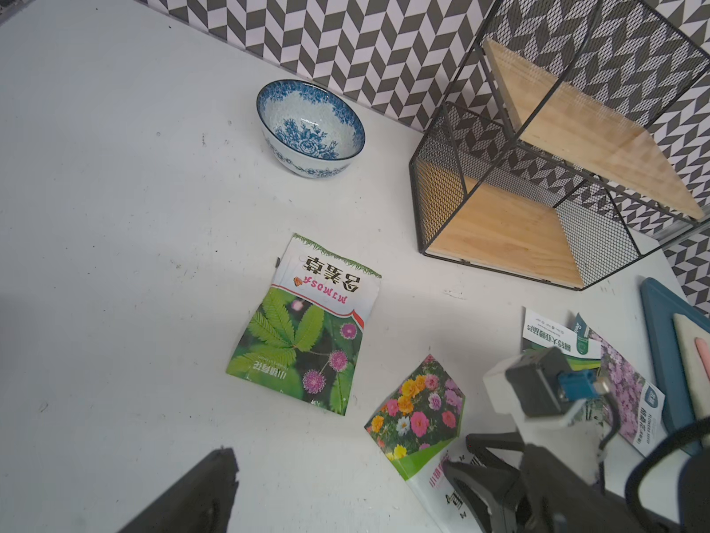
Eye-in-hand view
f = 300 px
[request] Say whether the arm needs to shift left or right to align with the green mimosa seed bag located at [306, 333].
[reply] left
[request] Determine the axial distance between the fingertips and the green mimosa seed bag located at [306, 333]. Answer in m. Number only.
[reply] 0.166
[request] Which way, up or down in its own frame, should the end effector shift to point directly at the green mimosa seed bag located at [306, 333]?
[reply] down
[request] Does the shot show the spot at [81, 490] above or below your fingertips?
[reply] below
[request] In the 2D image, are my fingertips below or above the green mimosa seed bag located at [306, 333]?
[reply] below
